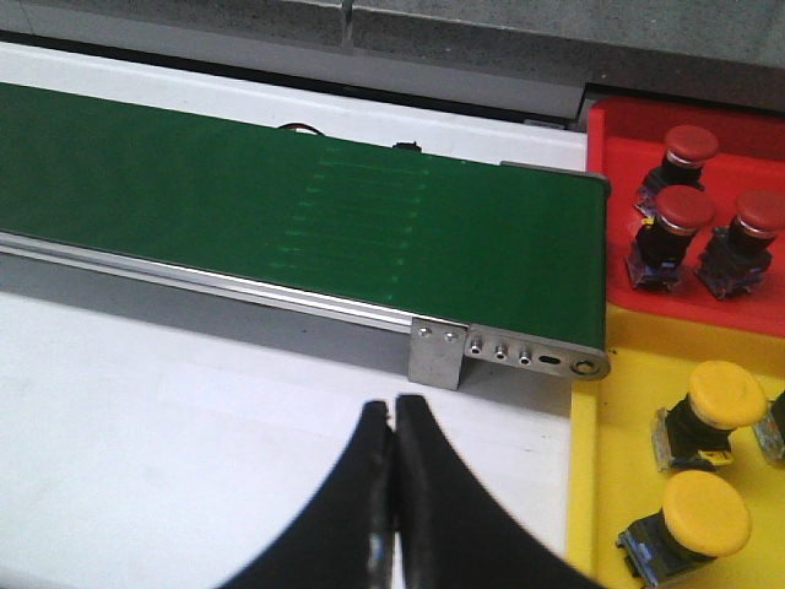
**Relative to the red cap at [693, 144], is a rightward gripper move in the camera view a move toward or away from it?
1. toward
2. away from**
1. toward

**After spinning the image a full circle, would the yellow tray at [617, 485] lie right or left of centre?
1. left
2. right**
2. right

